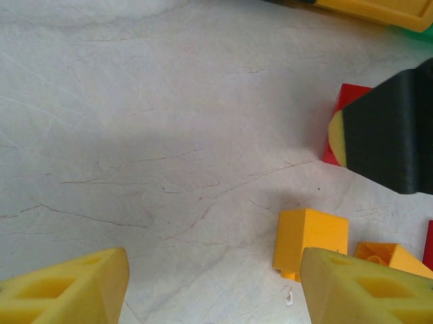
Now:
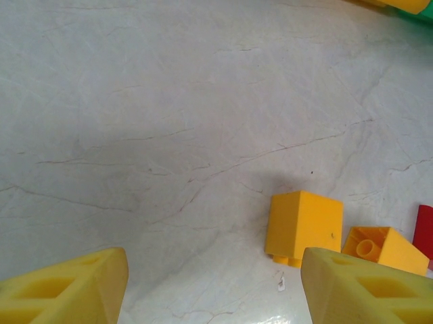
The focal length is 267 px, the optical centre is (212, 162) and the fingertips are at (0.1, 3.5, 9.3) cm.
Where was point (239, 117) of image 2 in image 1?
[247, 136]
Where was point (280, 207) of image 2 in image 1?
[287, 223]
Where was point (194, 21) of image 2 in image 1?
[204, 47]
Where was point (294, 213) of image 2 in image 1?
[300, 230]
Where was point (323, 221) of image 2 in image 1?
[328, 238]
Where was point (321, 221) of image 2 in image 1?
[326, 237]
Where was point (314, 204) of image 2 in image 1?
[319, 220]
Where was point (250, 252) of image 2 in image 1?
[259, 267]
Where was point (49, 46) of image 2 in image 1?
[72, 76]
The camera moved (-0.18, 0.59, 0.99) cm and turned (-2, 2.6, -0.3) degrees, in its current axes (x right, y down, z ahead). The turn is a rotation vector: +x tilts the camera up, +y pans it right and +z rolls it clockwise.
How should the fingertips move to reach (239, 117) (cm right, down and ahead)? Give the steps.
Match in image 1: (247, 136)
Lens distortion: small
Without the rotation = (247, 136) rotated by (2, -2.6, 0.3) degrees = (235, 127)
Disparity in y = 127 - 117 = 10 px
Pixels from centre = 127 - 162 = -35 px
Depth = (focal length * move down - pixels from centre * move ahead) / disparity = (267 * 0.59 - (-35) * 0.99) / 10 = (157.53 - (-34.65)) / 10 = 192.18 / 10 = 19.2 cm
Right of the camera = (x - centre x) * depth / focal length = (239 - 212) * 19.2 / 267 = 1.9 cm
Down from the camera = (y - centre y) * depth / focal length = (117 - 162) * 19.2 / 267 = -3.2 cm
From the fingertips = (right, down, depth) - fingertips = (1.9, -3.2, 19.2) - (0.1, 3.5, 9.3) = (1.8, -6.7, 9.9) cm
Is that point where the fingertips would close? no
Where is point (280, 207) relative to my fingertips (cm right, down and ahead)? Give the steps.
Match in image 1: (287, 223)
Lens distortion: small
Without the rotation = (287, 223) rotated by (2, -2.6, 0.3) degrees = (273, 213)
Disparity in x = 273 - 280 = -7 px, too small to triangulate
Depth by eye ~ 16.7 cm
Right of the camera = (x - centre x) * depth / focal length = (280 - 212) * 16.7 / 267 = 4.3 cm
Down from the camera = (y - centre y) * depth / focal length = (207 - 162) * 16.7 / 267 = 2.8 cm
From the fingertips = (right, down, depth) - fingertips = (4.3, 2.8, 16.7) - (0.1, 3.5, 9.3) = (4.2, -0.7, 7.4) cm
Is that point where the fingertips would close? no
